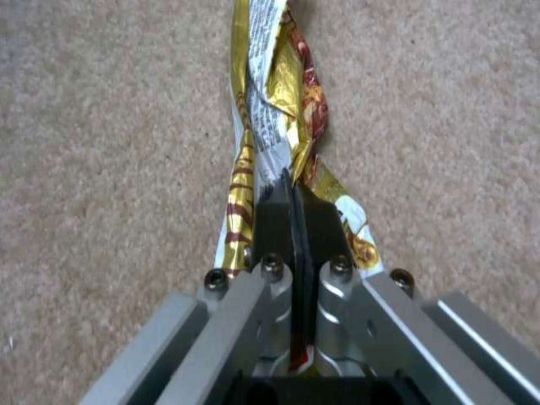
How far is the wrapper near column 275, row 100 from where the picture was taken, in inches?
6.0 in or so.

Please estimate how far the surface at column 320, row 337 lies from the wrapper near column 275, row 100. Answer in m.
My estimate is 0.096 m.

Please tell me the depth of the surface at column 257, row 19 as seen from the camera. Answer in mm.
About 159 mm from the camera.

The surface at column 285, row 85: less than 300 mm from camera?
Yes

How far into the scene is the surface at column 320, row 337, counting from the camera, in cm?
It's 9.8 cm away.

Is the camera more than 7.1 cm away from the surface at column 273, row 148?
Yes

